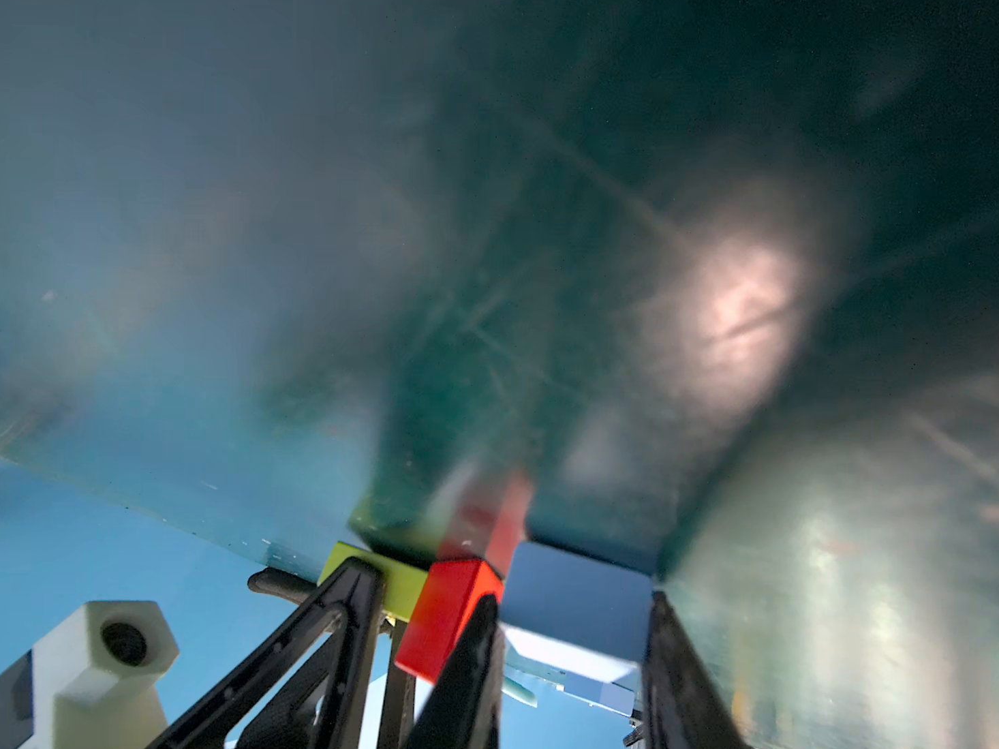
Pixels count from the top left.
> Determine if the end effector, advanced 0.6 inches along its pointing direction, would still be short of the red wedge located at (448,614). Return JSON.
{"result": true}
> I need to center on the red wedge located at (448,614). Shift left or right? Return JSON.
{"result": "left"}
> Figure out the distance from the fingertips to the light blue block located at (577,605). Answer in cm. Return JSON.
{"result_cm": 1.6}
